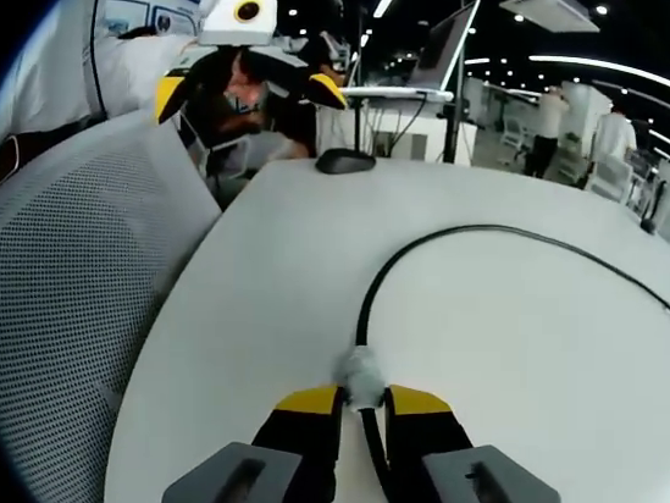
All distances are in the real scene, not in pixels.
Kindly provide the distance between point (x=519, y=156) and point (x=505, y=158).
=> Estimated: 9.9 in.
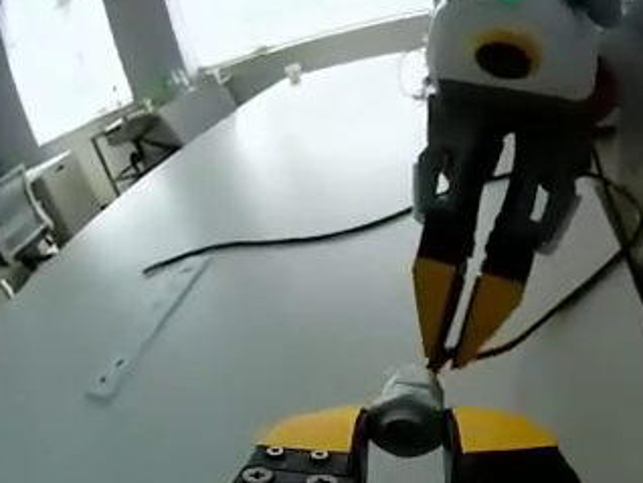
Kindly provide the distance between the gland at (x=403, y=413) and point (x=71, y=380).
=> Estimated: 22.5 in.
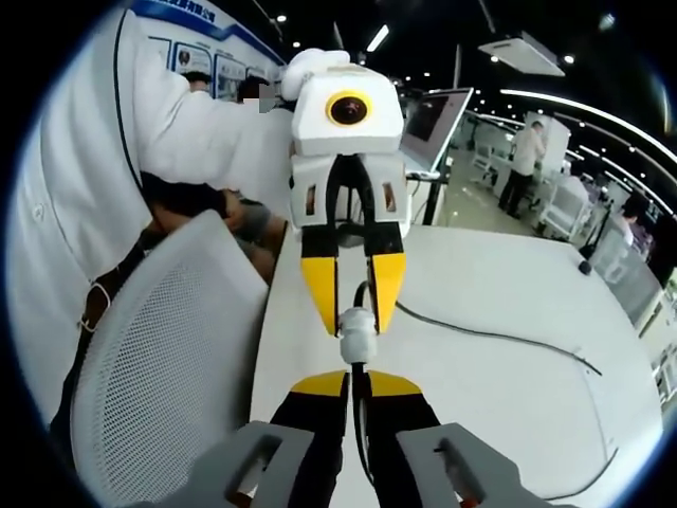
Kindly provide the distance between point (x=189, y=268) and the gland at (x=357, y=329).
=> Estimated: 9.0 in.
